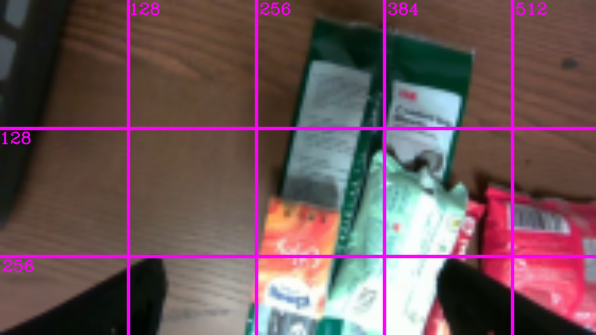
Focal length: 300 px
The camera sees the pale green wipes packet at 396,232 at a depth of 21 cm.
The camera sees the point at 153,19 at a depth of 25 cm.
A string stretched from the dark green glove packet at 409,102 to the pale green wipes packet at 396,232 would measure 11 cm.
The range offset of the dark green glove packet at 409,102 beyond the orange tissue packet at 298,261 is 4 cm.
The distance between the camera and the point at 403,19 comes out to 26 cm.
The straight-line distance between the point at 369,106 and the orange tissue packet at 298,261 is 13 cm.
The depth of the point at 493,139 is 26 cm.
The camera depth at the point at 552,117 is 26 cm.
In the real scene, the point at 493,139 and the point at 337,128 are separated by 14 cm, point to point.
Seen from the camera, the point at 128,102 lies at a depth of 25 cm.
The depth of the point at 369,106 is 24 cm.
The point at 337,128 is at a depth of 24 cm.
